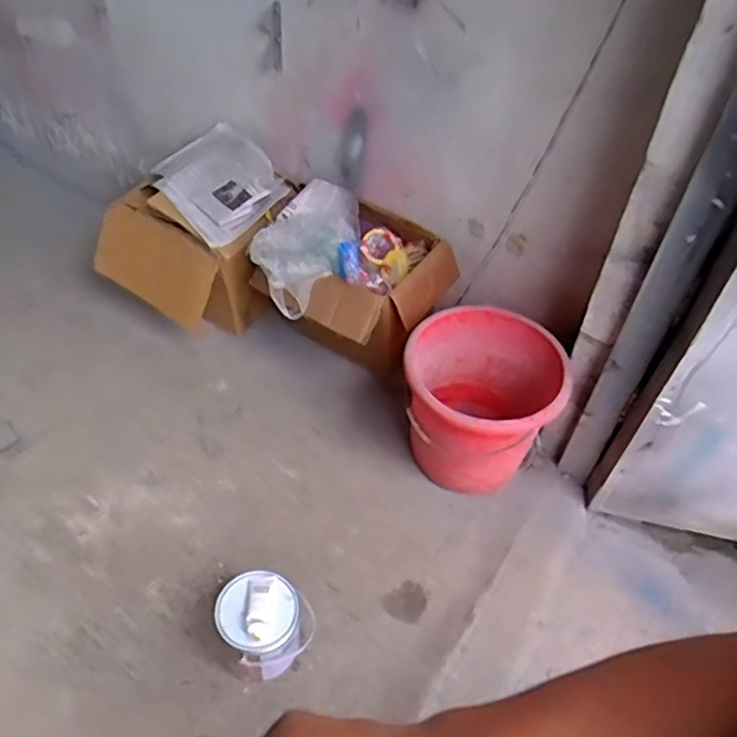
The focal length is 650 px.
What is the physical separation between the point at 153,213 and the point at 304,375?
24.56 inches

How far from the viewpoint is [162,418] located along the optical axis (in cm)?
172.0

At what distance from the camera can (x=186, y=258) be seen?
6.016 ft

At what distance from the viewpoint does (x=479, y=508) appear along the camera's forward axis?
1620mm

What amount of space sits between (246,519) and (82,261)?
1.229m

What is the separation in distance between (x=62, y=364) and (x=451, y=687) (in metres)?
1.376

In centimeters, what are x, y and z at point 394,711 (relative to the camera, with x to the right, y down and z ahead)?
(5.2, 68.1, 126.7)

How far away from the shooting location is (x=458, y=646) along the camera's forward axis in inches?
53.67

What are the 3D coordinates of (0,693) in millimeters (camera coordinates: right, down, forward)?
(-726, 641, 1259)

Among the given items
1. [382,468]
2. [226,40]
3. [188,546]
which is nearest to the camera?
[188,546]

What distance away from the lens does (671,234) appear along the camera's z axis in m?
1.213

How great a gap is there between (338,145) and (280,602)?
1.283 metres

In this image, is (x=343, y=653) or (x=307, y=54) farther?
(x=307, y=54)

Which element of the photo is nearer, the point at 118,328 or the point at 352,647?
the point at 352,647

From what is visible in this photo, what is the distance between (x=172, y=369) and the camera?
1850mm

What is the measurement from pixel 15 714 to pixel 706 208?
157.4 centimetres

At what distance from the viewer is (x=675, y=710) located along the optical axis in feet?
0.954

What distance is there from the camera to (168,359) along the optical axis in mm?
1870

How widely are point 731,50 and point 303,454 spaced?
1.268 metres

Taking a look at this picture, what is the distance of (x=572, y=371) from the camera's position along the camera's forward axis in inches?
61.62

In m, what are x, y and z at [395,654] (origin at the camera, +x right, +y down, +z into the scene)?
(0.057, 0.603, 1.348)

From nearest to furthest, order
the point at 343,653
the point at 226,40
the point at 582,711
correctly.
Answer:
the point at 582,711 → the point at 343,653 → the point at 226,40

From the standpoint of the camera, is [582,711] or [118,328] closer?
[582,711]
